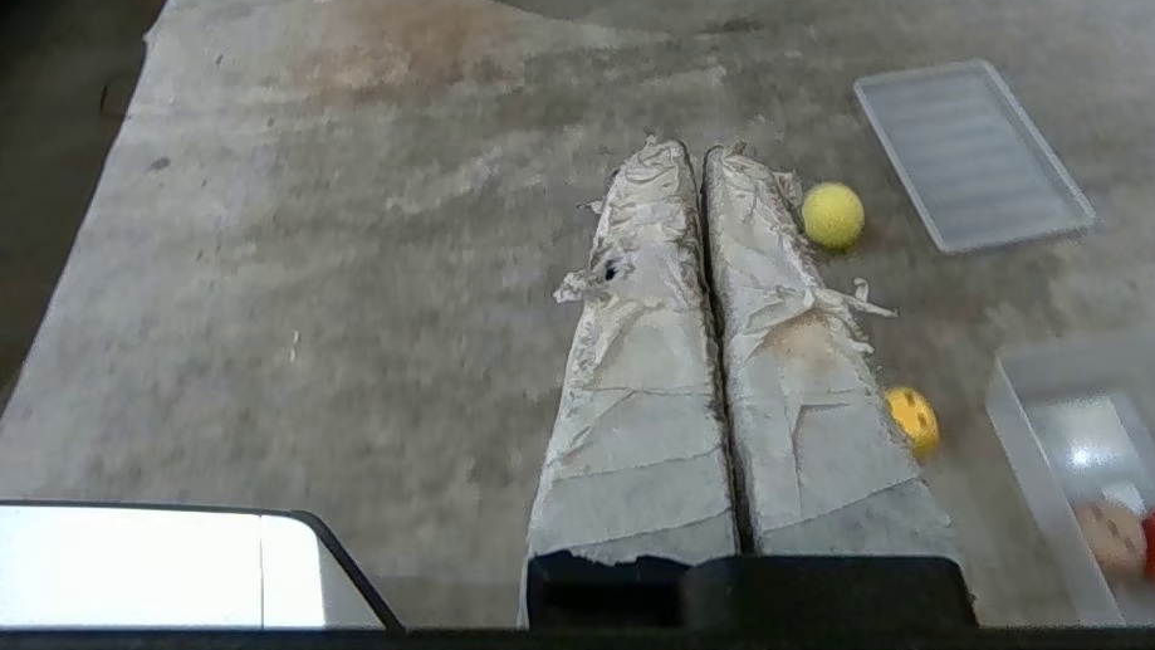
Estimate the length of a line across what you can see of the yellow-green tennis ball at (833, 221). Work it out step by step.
True size ~ 6.9 cm
Edges: (833, 182), (833, 248)
Size in the image = 248 - 182 = 66 px
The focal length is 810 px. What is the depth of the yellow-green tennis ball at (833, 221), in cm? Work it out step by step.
Distance = focal length * true size / size in the image = 810 * 6.9 / 66 = 84.7 cm
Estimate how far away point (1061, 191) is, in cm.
90.3
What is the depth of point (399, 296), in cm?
86.6
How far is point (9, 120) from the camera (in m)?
1.063
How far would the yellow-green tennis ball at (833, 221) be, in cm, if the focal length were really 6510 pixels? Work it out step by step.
Distance = focal length * true size / size in the image = 6510 * 6.9 / 66 = 680.6 cm
